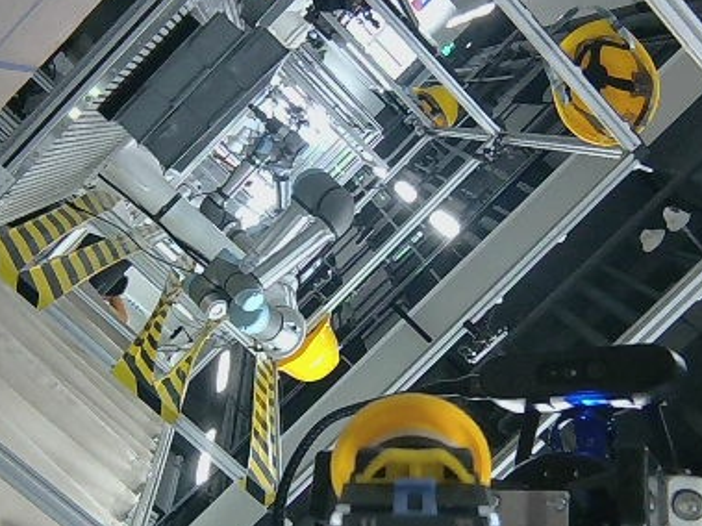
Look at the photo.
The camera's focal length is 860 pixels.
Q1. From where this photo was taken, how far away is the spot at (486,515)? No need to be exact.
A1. About 15cm

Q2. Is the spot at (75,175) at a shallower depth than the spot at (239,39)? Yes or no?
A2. No

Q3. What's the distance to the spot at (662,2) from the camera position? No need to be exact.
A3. About 124cm

